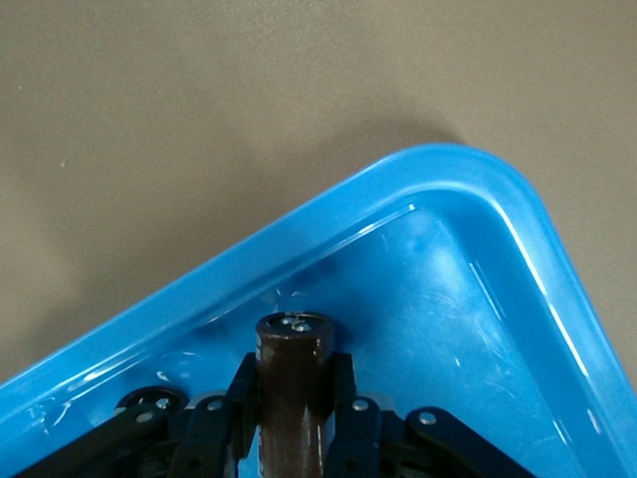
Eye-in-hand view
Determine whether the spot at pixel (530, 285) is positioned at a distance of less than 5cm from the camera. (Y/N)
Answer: N
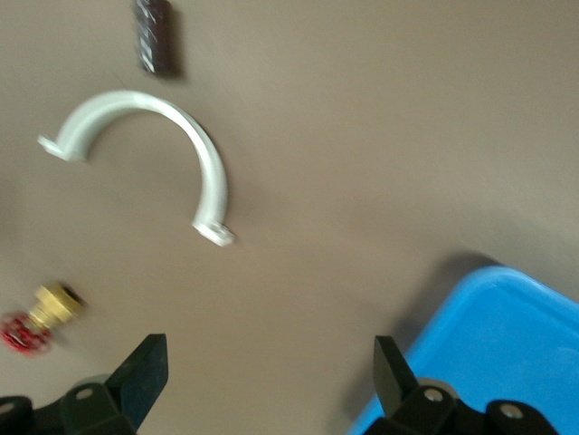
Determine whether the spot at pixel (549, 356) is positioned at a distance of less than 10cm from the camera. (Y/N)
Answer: N
